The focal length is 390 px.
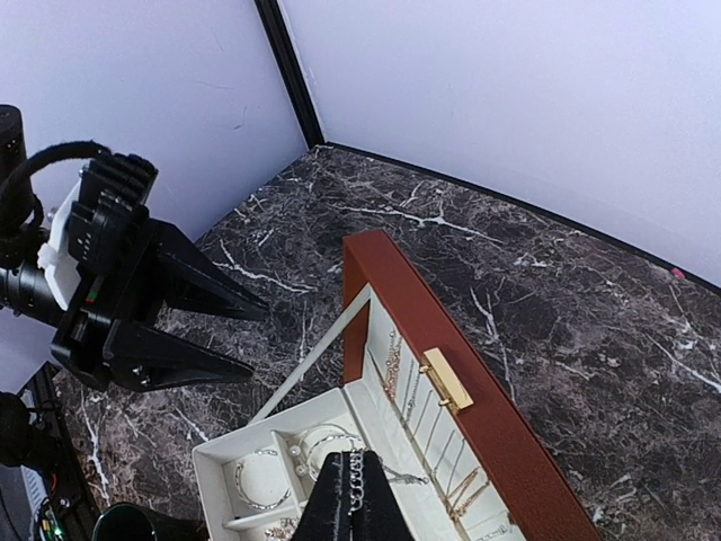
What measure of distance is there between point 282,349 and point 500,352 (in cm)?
25.9

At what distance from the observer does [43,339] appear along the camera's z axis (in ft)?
1.795

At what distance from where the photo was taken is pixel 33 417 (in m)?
0.463

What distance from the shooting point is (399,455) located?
0.929ft

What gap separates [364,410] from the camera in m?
0.329

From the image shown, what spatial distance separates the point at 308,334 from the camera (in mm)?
473

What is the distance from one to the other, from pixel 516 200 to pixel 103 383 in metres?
0.578

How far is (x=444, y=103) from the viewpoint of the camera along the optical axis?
1.760 feet

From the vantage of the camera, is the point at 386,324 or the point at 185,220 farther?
the point at 185,220

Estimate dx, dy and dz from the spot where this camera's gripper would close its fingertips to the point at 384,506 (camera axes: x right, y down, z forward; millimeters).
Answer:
(6, -6, -27)

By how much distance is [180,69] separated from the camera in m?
0.559

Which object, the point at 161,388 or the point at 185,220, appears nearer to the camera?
the point at 161,388

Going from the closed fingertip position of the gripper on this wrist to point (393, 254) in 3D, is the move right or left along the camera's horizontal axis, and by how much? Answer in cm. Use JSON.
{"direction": "right", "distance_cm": 2.6}

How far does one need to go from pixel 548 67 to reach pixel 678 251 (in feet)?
0.988

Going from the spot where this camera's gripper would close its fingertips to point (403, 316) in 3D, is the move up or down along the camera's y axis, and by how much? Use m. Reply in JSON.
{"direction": "up", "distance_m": 0.029}

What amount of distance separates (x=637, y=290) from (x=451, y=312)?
245 millimetres

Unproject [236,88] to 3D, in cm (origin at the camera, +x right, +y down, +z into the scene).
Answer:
(-21.5, -34.5, 65.3)

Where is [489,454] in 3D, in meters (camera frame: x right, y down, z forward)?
(0.056, 0.074, 0.137)

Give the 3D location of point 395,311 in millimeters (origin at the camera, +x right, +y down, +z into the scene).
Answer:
(23, 20, 195)

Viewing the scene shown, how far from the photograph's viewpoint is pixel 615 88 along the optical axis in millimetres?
334

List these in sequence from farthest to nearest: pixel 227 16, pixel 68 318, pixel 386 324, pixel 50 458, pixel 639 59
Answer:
1. pixel 227 16
2. pixel 50 458
3. pixel 639 59
4. pixel 386 324
5. pixel 68 318

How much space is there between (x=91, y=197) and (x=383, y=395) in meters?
0.248

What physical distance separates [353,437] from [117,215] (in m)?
0.328

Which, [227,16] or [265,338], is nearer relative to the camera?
[265,338]

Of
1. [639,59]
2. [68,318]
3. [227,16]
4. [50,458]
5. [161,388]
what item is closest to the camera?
[68,318]

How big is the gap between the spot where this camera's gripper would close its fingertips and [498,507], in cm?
11.9

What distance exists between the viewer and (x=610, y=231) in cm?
46.4
